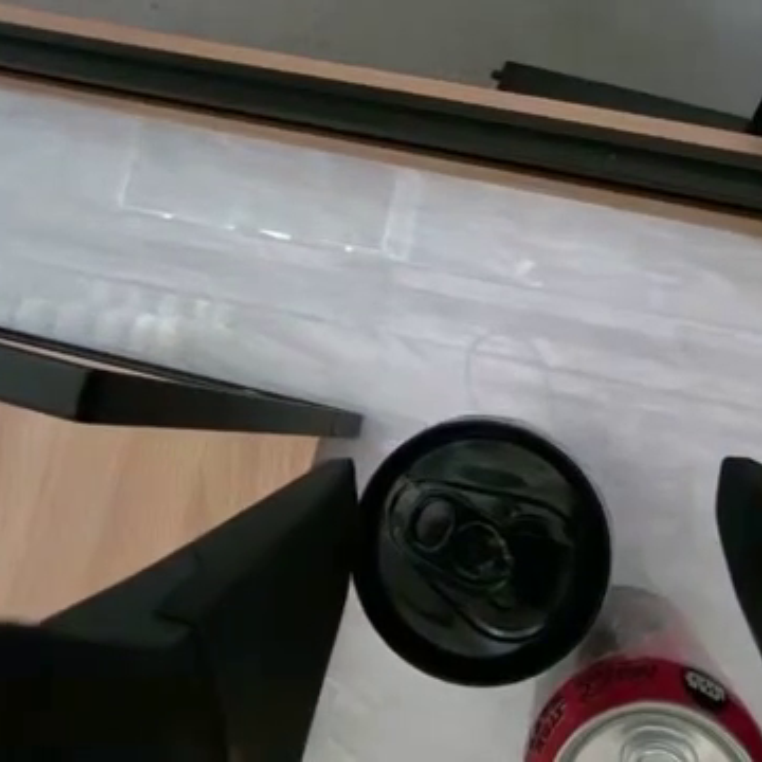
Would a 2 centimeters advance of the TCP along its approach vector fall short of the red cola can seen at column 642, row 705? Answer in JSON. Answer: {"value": true}
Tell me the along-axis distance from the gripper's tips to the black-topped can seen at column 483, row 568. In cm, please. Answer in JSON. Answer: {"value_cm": 2.4}
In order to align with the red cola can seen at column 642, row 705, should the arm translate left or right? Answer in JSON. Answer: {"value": "right"}
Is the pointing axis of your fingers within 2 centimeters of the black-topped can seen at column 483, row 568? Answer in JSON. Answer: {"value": false}
